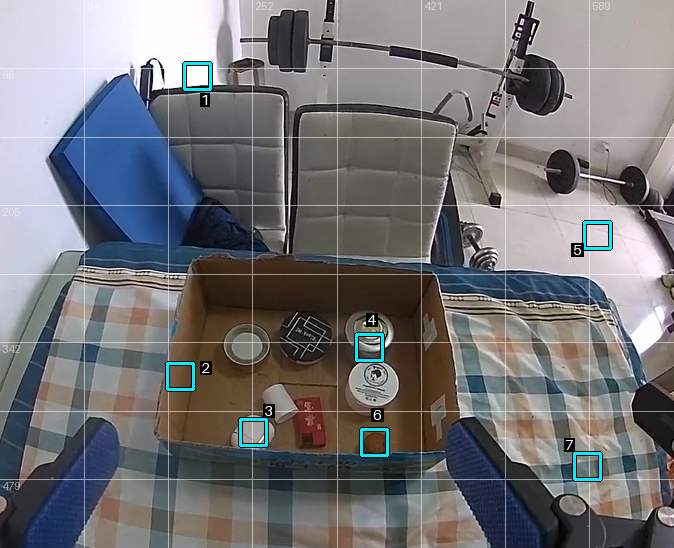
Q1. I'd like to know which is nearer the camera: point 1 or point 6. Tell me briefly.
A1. That's point 6.

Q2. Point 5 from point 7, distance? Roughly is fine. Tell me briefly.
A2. It's about 214 cm.

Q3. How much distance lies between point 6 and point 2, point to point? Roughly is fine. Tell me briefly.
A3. It's about 26 cm.

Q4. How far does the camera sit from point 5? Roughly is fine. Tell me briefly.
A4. It's roughly 214 cm from the lens.

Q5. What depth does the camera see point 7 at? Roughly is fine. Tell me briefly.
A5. About 49 cm.

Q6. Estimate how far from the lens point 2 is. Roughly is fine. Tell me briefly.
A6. 45 cm from the camera.

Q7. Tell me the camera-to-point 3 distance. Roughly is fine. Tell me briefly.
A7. Its depth is about 46 cm.

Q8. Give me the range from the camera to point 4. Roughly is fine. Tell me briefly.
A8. About 52 cm.

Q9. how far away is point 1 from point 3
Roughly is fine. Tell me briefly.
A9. approx 141 cm

